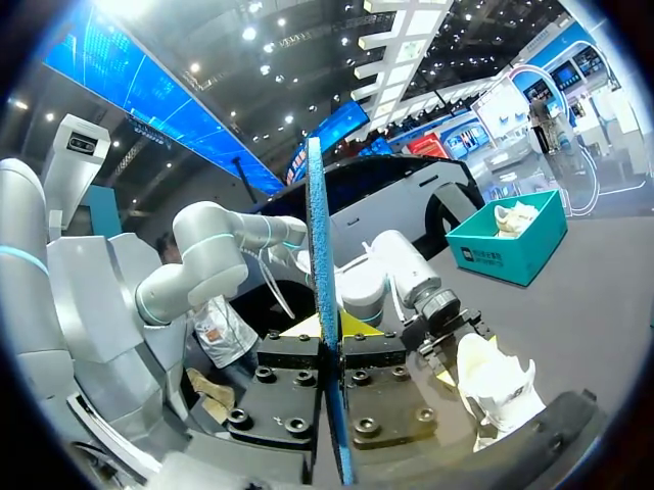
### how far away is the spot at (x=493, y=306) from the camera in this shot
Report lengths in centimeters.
It's 41.2 centimeters away.

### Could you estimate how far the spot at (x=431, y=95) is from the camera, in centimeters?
Maybe 634.6 centimeters.

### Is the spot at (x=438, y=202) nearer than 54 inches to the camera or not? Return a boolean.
false

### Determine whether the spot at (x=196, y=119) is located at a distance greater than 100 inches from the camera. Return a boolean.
true

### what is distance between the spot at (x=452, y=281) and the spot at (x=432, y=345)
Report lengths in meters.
Roughly 0.434 meters in a straight line.

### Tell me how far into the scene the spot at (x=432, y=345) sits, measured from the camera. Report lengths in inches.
The spot at (x=432, y=345) sits about 12.5 inches away.

